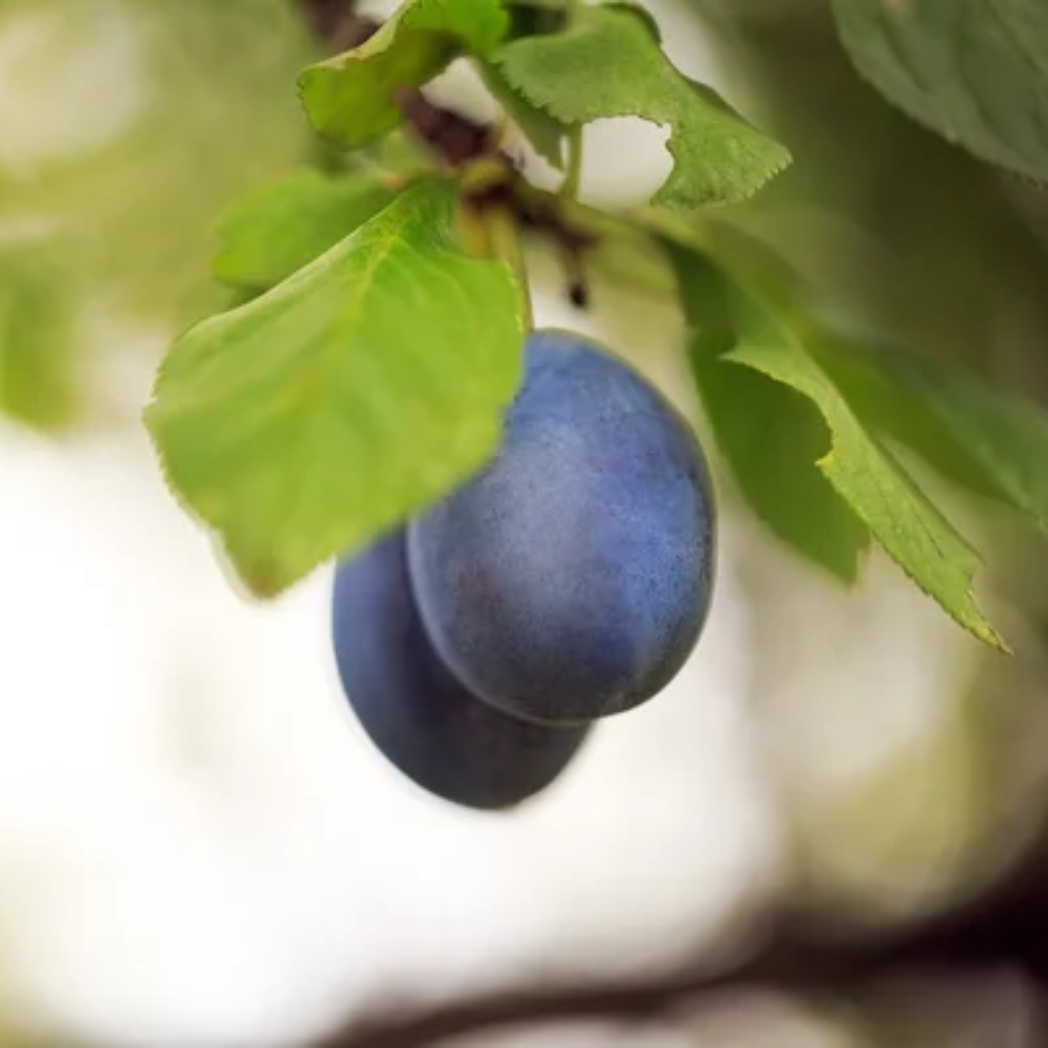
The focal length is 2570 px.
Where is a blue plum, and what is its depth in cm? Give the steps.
Position in the image: (572, 543)
Edge pixels: (530, 716), (619, 360)
Size in the image = √((619 − 530)² + (716 − 360)²) = 367 px
Real size ≈ 4.2 cm
Distance = focal length × real size ÷ size in the image = 2570 × 4.2 ÷ 367 = 29.4 cm
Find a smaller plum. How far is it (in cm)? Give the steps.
Position in the image: (430, 695)
Edge pixels: (334, 577), (517, 803)
Size in the image = √((517 − 334)² + (803 − 577)²) = 291 px
Real size ≈ 3.8 cm
Distance = focal length × real size ÷ size in the image = 2570 × 3.8 ÷ 291 = 33.6 cm
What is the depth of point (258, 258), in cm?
32.4
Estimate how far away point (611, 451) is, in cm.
29.8
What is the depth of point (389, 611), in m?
0.333
